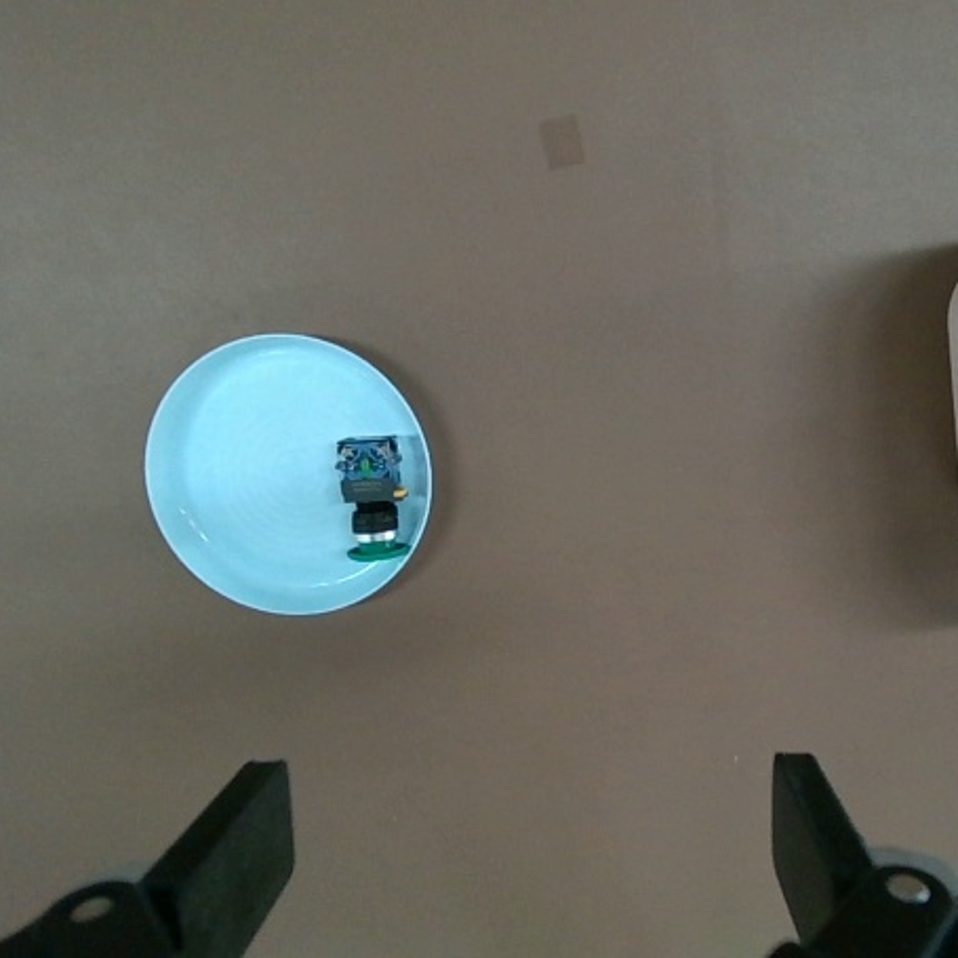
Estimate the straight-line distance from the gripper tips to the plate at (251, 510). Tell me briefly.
Distance from the claw tips to the plate at (251, 510) is estimated at 0.436 m.
